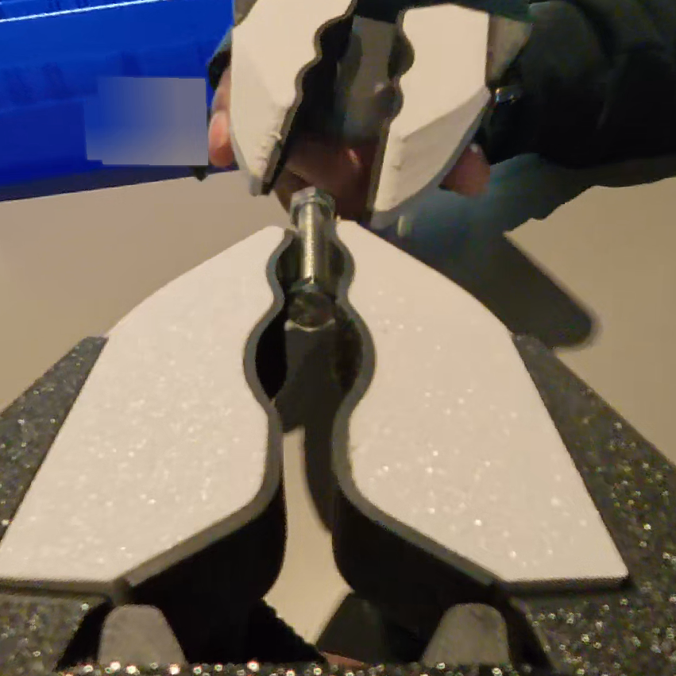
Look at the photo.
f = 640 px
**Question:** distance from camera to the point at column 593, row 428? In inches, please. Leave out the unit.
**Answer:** 3.3

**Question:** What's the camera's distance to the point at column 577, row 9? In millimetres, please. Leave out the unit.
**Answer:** 321

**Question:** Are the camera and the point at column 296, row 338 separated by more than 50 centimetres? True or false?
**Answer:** False

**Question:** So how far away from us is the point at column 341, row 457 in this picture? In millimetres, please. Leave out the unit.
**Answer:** 79

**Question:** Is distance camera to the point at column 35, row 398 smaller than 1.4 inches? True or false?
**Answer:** False

